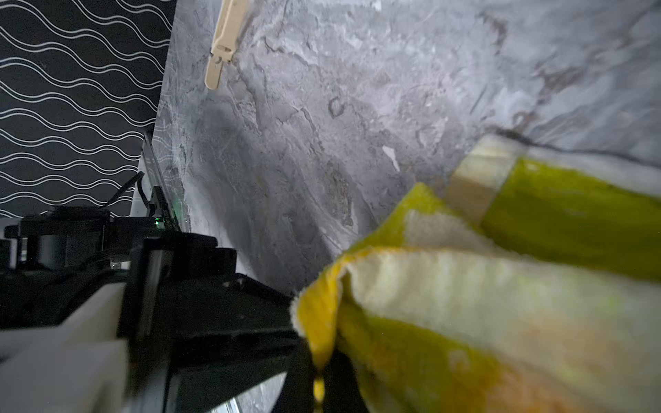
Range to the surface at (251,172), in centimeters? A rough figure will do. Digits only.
21
